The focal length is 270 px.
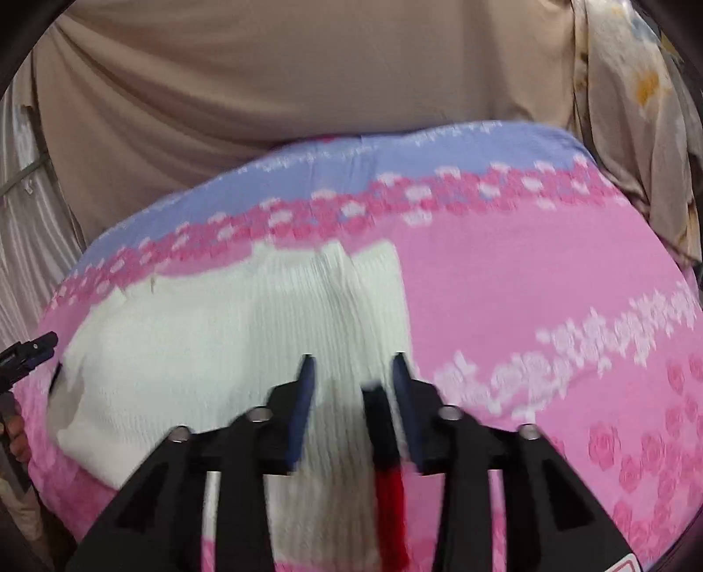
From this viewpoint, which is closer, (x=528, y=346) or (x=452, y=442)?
(x=452, y=442)

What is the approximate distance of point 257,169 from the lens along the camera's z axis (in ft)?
1.553

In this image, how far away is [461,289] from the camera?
0.235 meters

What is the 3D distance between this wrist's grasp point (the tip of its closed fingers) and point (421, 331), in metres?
0.104

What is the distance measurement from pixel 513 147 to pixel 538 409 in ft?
1.477

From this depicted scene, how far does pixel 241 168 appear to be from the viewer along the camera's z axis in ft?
1.587

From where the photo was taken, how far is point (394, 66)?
38.3 centimetres

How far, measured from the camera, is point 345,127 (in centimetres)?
50.5

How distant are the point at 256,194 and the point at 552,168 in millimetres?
534

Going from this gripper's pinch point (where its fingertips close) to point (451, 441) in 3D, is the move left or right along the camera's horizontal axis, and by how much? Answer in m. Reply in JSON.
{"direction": "right", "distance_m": 0.029}

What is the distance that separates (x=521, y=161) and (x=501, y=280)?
30.1 centimetres

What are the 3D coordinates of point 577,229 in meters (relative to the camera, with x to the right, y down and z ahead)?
(0.297, -0.088, 0.259)

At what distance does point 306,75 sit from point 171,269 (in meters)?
0.432

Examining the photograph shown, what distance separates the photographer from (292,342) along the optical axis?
20.4 centimetres

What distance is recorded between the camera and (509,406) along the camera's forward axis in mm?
159

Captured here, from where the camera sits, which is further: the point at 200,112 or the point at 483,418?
the point at 200,112

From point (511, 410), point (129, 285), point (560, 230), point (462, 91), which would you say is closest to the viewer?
point (511, 410)

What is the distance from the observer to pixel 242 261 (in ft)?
1.044

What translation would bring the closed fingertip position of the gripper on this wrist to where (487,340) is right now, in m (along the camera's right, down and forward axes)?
(0.108, -0.001, 0.069)

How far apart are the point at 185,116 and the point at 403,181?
21.19 inches

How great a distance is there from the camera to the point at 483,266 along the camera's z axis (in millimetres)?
248

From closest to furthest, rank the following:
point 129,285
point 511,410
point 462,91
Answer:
point 511,410 → point 129,285 → point 462,91

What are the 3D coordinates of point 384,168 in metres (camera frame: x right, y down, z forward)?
(0.052, -0.202, 0.399)

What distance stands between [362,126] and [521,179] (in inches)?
13.35

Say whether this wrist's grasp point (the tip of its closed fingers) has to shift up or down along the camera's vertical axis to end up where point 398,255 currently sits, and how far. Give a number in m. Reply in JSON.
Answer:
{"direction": "up", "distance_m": 0.078}

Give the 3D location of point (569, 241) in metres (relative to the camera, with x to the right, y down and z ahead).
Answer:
(0.264, -0.066, 0.249)
